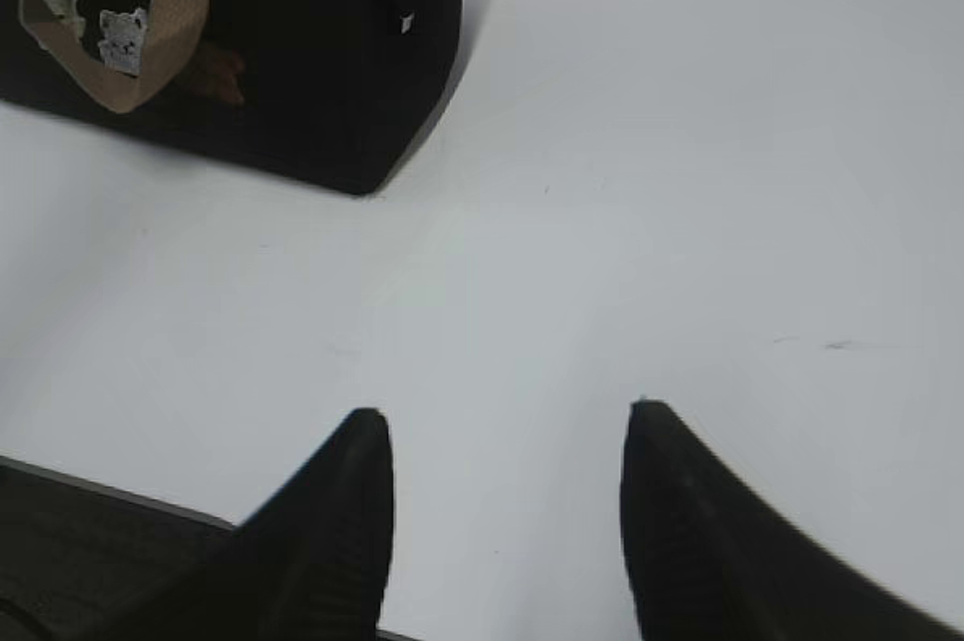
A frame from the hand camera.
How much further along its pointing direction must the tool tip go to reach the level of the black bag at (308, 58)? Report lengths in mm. Roughly 296 millimetres
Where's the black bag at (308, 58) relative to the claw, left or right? Left
